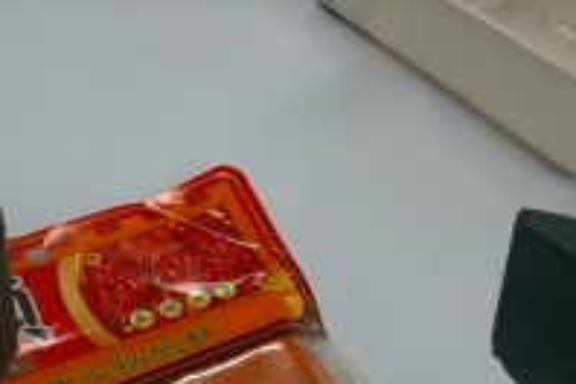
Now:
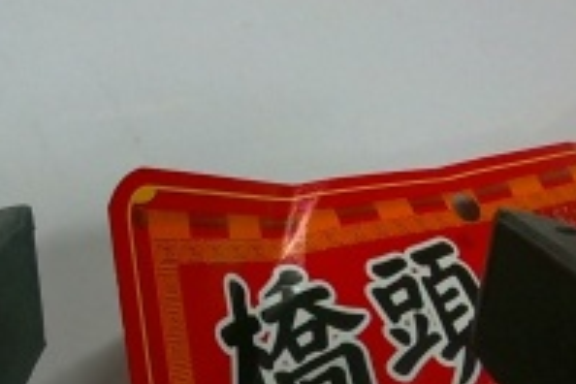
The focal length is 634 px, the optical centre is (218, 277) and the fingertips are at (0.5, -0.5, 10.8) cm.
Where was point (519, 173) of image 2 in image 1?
[81, 229]
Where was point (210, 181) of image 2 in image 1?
out of view
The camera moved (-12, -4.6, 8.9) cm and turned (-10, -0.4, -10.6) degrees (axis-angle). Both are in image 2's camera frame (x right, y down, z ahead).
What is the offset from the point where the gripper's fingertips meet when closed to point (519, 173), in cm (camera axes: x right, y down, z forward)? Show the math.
Match in image 1: (81, 229)
Lens distortion: small
Without the rotation = (81, 229) rotated by (10, 0.4, 10.6) degrees = (103, 91)
Shift in x = 103 - 519 = -416 px
Pixels from centre = 103 - 218 = -115 px
Depth = (focal length * move right - pixels from centre * move ahead) / shift = (634 * (-12) - (-115) * 8.9) / (-416) = (-7608 - (-1023.5)) / (-416) = -6584.5 / (-416) = 15.8 cm
Right of the camera = (x - centre x) * depth / focal length = (519 - 218) * 15.8 / 634 = 7.5 cm
Down from the camera = (y - centre y) * depth / focal length = (173 - 277) * 15.8 / 634 = -2.6 cm
Offset = (right, down, depth) - fingertips = (7.5, -2.6, 15.8) - (0.5, -0.5, 10.8) = (7.0, -2.1, 5.0) cm
Between the fingers? no
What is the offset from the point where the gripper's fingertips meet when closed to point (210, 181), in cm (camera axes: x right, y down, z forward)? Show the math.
Match in image 1: out of view, so can't triangulate
Estimated depth: about 11.5 cm
Right of the camera = (x - centre x) * depth / focal length = (210 - 218) * 11.5 / 634 = -0.1 cm
Down from the camera = (y - centre y) * depth / focal length = (181 - 277) * 11.5 / 634 = -1.7 cm
Offset = (right, down, depth) - fingertips = (-0.1, -1.7, 11.5) - (0.5, -0.5, 10.8) = (-0.6, -1.2, 0.7) cm
Between the fingers? maybe
